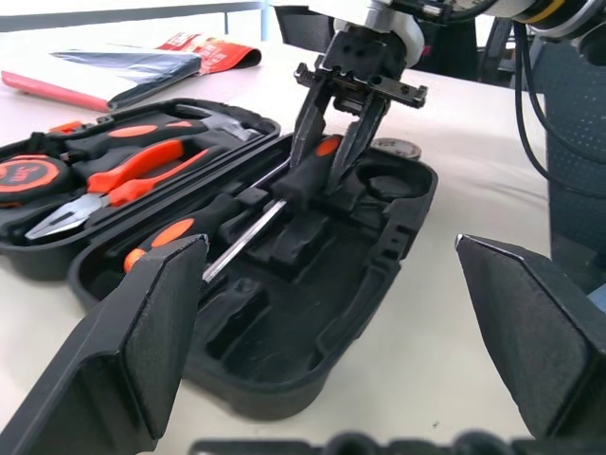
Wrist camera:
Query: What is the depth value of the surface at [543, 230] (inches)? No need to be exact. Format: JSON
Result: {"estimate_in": 11}
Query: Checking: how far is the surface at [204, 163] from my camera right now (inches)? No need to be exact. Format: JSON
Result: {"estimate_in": 11}
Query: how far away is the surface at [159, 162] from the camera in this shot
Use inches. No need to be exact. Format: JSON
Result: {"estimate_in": 11}
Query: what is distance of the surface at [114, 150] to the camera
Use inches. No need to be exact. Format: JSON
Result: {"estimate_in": 11}
